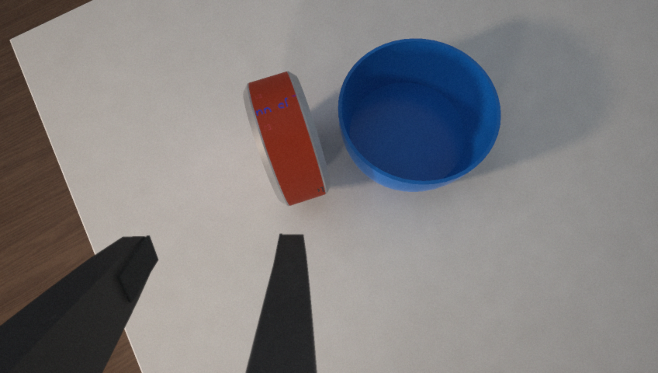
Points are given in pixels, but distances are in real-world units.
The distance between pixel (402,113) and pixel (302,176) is 12.2 cm.
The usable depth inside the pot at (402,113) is 4.3 cm.
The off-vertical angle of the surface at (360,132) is 90°.
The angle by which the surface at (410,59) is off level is 83°.
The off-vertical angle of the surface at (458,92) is 13°.
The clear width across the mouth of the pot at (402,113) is 10.5 cm.
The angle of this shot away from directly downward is 15°.
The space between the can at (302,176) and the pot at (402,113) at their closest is 1.9 cm.
